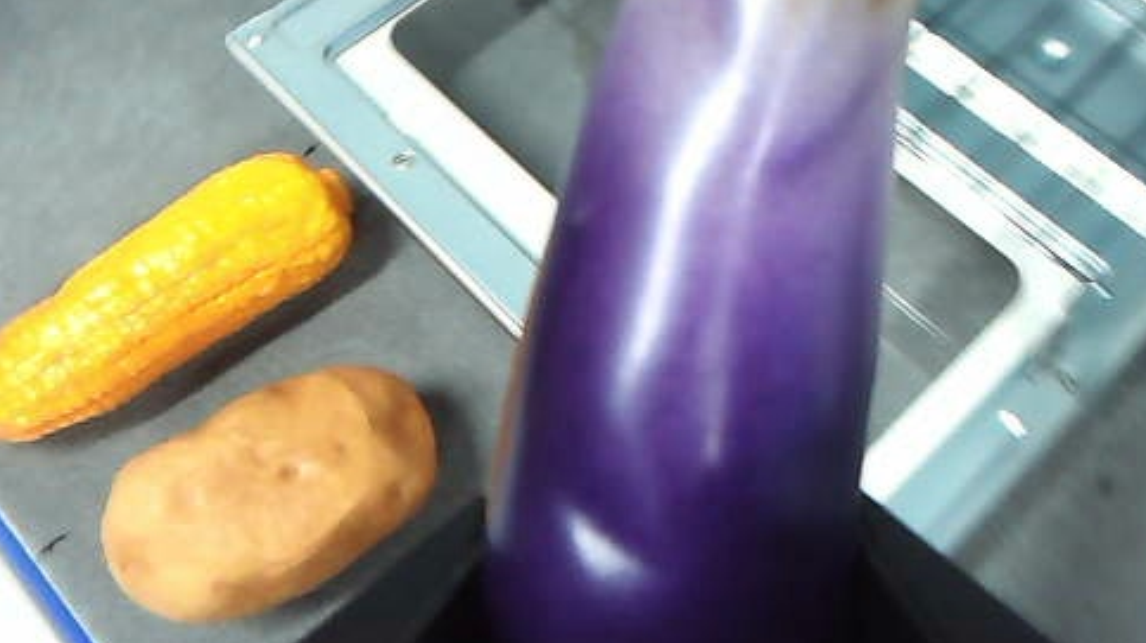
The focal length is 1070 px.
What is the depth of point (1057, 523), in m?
0.338
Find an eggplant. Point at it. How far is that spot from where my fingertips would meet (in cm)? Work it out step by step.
Where the fingertips would meet: pixel (670, 531), depth ~ 12.3 cm
Eggplant: pixel (682, 430), depth ~ 8.6 cm
Ahead = object depth - fingertip depth = 8.6 - 12.3 = -3.7 cm
Right of the fingertips ~ 0.1 cm
Down from the fingertips ~ -1.7 cm
Distance = sqrt(ahead**2 + right**2 + down**2) = sqrt((-3.7)**2 + 0.1**2 + (-1.7)**2) = 4.1 cm
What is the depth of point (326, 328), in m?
0.370
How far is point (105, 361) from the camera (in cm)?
33.4
